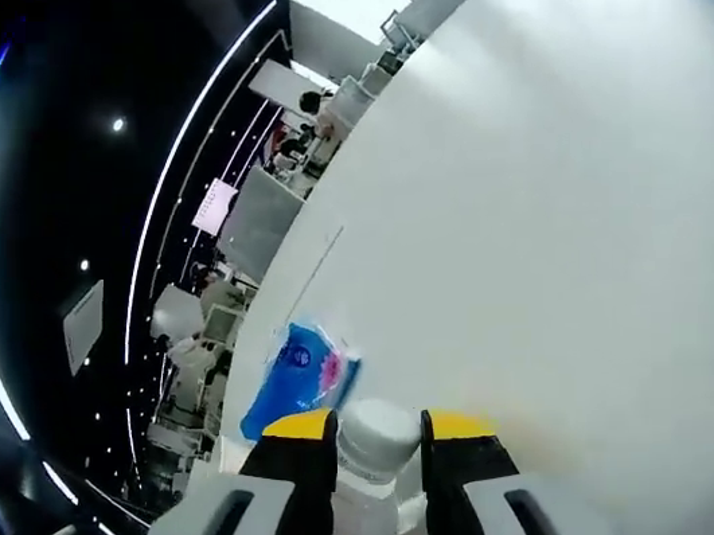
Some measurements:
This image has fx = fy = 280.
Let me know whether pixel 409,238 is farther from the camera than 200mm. yes
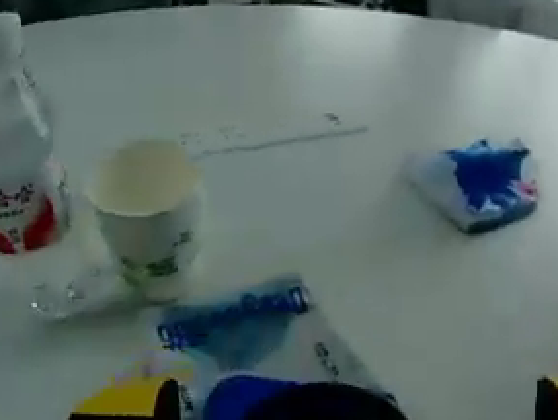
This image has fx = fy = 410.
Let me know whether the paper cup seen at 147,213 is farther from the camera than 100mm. yes
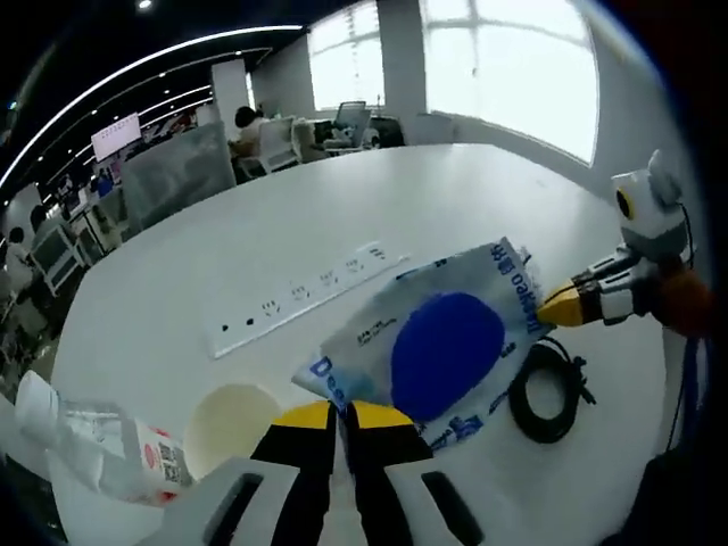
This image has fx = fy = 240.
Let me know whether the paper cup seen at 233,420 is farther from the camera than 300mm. no
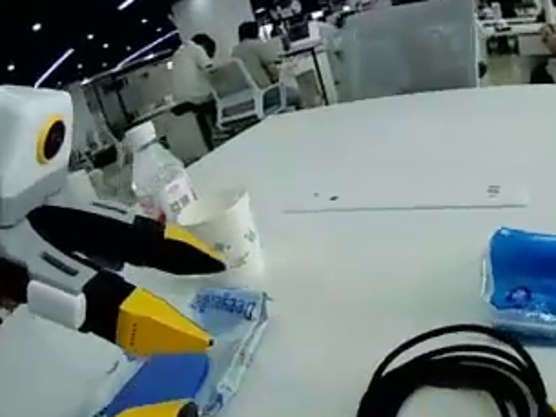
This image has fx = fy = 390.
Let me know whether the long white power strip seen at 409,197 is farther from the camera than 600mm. no
